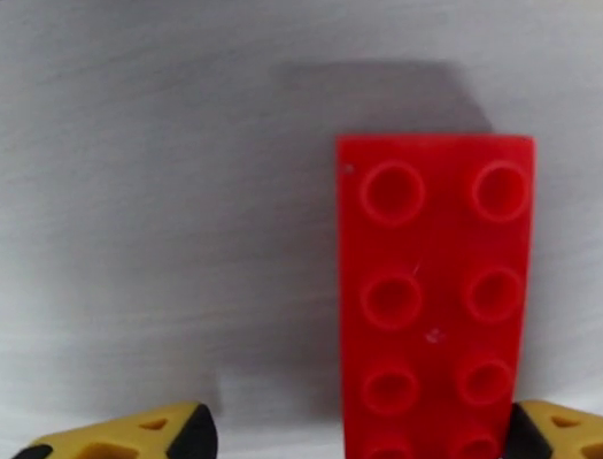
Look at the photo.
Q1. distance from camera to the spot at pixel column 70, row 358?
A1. It's roughly 9.8 cm from the lens.

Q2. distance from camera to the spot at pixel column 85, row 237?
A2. It's roughly 9.2 cm from the lens.

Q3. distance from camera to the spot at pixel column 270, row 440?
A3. It's roughly 10.0 cm from the lens.

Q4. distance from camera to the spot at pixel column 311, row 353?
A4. It's roughly 9.5 cm from the lens.

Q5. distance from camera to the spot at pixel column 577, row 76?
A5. It's roughly 8.0 cm from the lens.

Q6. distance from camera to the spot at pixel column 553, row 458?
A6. It's roughly 6.6 cm from the lens.

